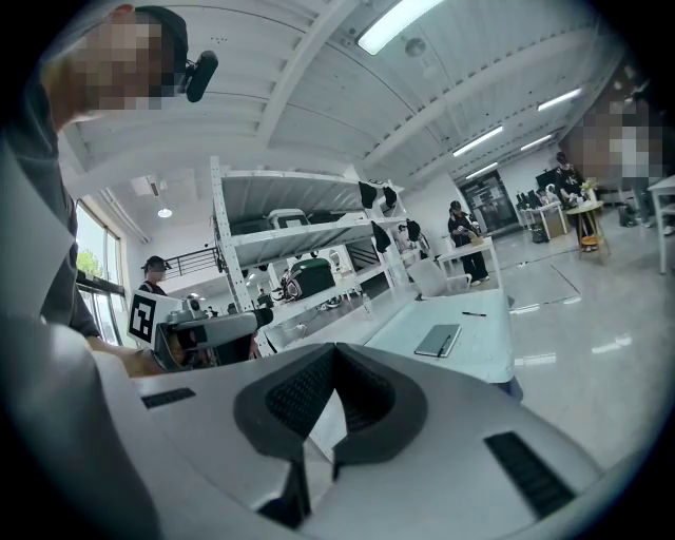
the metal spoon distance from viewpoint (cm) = not in frame
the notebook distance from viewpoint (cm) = 63.2
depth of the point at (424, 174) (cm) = 374.2
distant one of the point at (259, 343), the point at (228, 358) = point at (259, 343)
